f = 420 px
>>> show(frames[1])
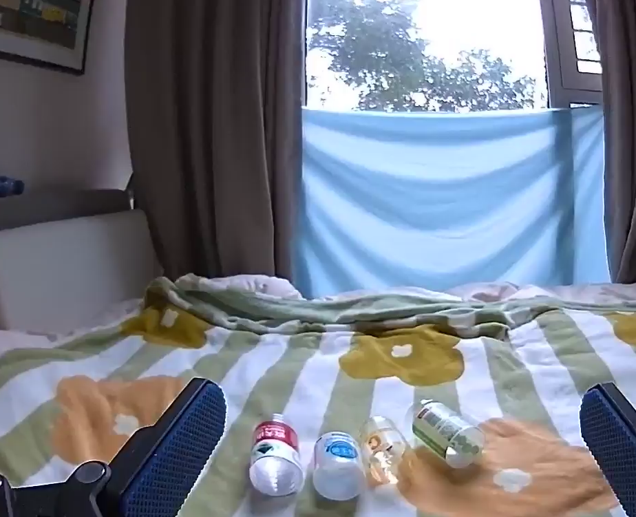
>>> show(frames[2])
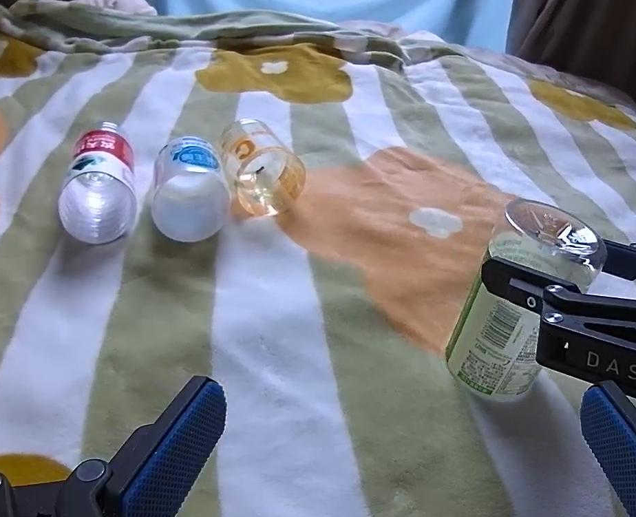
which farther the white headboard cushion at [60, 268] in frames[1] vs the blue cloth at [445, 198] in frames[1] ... The blue cloth.
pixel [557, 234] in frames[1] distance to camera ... 1.25 m.
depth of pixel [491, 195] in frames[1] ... 1.26 m.
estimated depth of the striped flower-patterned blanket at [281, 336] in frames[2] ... 0.25 m.
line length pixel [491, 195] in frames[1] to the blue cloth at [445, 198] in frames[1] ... 0.15 m.
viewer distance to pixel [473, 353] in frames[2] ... 0.21 m.
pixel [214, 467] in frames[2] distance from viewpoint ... 0.18 m.
